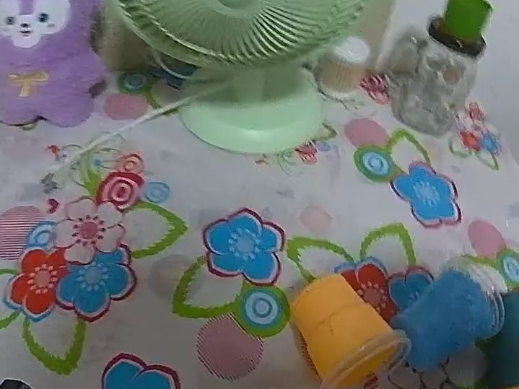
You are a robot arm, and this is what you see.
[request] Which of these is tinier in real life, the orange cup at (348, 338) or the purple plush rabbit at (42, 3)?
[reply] The orange cup.
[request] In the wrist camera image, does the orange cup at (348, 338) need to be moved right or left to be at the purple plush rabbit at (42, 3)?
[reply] Left.
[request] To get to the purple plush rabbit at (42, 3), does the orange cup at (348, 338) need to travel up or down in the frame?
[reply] Up.
